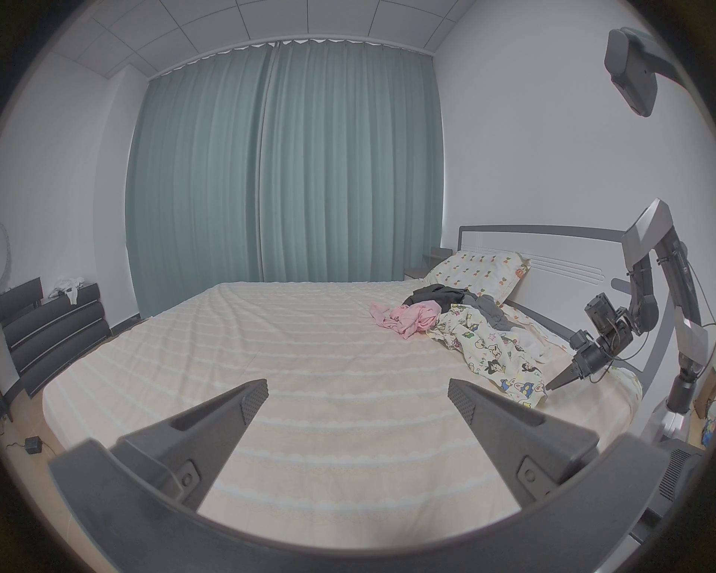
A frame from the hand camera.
Depth to pixel (x=395, y=452), please. A rough figure will do. About 27 cm
How far is pixel (x=405, y=124) beyond pixel (x=224, y=289) as seen from the camera? A rough figure will do. About 23 cm
nearer the camera? pixel (x=476, y=282) or pixel (x=446, y=435) Pixel (x=446, y=435)
Find the real distance, not the image one, between pixel (x=405, y=124) and pixel (x=224, y=289). A rough figure will do. About 210 cm
Pixel (x=310, y=401) or pixel (x=197, y=352), which one's closer? Pixel (x=310, y=401)
Taking depth into account, what's the distance between pixel (x=446, y=435) and pixel (x=395, y=452)? A rough figure will do. About 11 cm
Q: distance between pixel (x=197, y=352) and pixel (x=310, y=401)? A rough figure will do. About 44 cm
